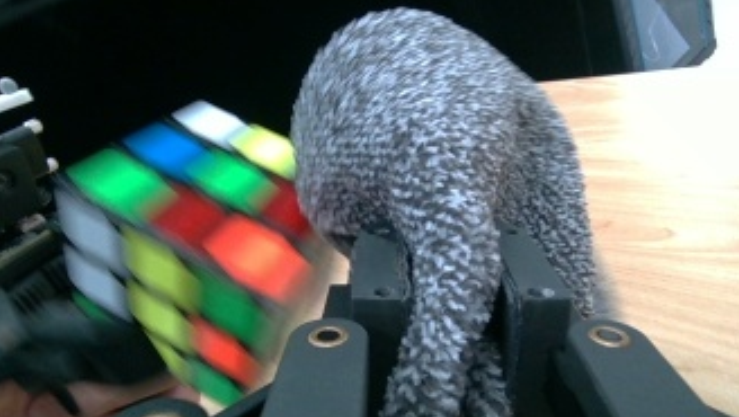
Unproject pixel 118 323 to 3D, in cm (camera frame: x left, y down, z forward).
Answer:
(6.7, 3.1, 13.3)

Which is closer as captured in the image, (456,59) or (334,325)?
(334,325)

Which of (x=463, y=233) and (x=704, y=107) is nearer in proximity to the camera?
(x=463, y=233)

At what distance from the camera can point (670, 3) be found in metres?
1.622

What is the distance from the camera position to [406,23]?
5.01 inches

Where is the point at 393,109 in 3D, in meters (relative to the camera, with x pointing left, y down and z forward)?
(-0.005, -0.020, 0.100)

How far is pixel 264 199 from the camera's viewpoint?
129mm

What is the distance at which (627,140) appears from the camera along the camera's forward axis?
1.329 ft

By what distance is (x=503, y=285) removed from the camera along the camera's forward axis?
0.266 feet

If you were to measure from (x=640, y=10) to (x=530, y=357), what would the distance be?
5.506 ft

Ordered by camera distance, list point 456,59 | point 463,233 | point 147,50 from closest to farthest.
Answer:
point 463,233 < point 456,59 < point 147,50

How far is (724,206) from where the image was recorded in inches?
11.50

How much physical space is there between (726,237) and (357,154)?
272 mm

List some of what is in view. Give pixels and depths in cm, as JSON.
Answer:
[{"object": "cloth", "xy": [431, 194], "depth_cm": 8.8}, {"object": "cube", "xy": [188, 242], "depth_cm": 12.0}]

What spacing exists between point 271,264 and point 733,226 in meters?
0.283

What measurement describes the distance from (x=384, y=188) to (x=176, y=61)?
3.396ft

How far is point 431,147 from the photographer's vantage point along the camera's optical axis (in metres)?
0.092

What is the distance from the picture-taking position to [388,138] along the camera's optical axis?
9.6 cm
